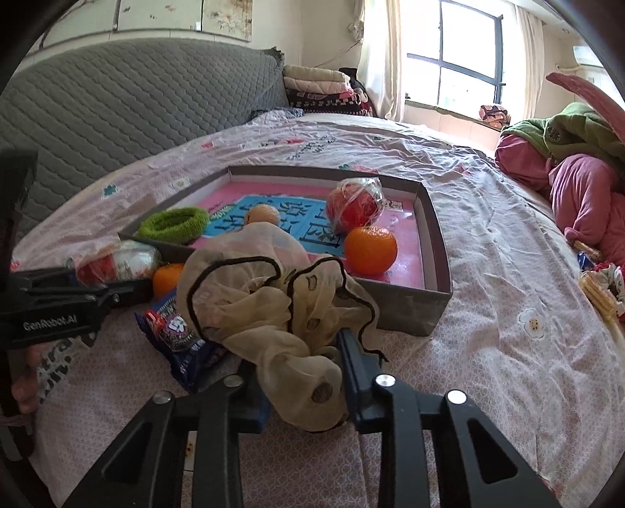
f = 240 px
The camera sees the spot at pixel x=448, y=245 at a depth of 22.3 centimeters.
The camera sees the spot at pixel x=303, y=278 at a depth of 9.9 centimeters.
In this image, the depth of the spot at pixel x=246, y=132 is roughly 68.1 centimeters.
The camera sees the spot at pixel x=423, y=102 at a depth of 198.1 centimeters.
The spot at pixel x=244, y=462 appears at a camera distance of 8.6 centimeters.
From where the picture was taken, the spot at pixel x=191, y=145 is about 62.1 centimeters away.
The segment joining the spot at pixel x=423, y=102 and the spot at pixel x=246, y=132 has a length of 245.4 centimeters.
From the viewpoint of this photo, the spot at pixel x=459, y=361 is 12.1 centimeters away.
